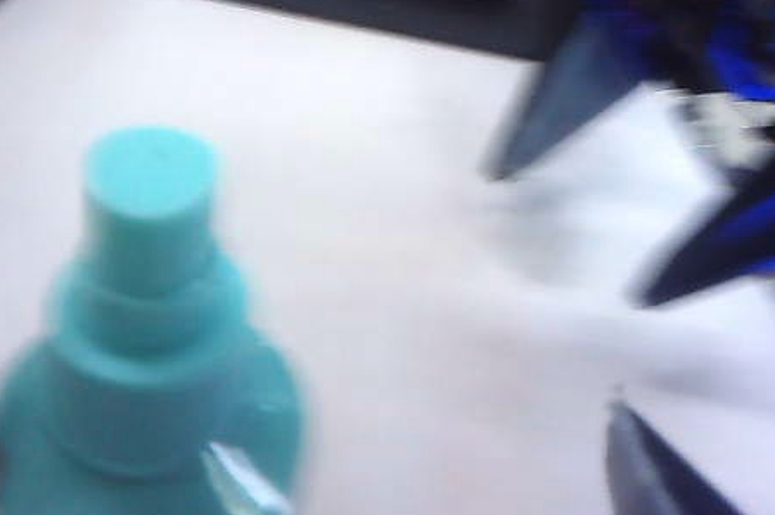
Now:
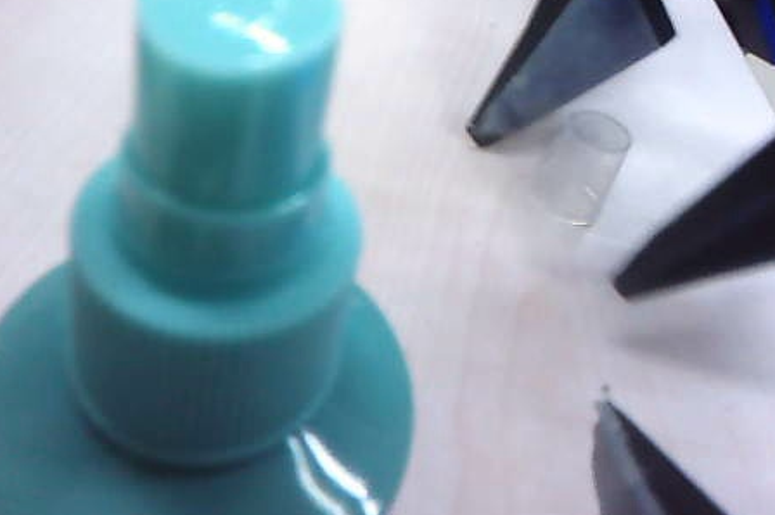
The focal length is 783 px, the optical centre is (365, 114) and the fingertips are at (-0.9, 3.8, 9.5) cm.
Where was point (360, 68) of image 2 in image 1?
[348, 135]
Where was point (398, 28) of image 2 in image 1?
[371, 102]
